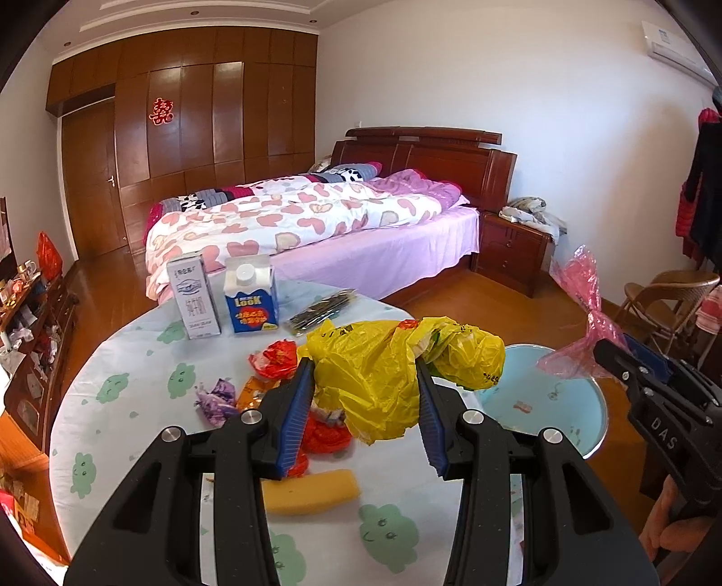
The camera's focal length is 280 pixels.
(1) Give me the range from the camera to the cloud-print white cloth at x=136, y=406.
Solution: Roughly 0.8 ft.
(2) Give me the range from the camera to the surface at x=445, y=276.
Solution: Roughly 6.0 ft.
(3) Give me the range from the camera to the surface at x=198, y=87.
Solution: Roughly 6.9 ft.
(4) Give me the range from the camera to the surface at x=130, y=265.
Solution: Roughly 7.2 ft.
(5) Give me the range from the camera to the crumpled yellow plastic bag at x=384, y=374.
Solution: Roughly 0.4 ft.
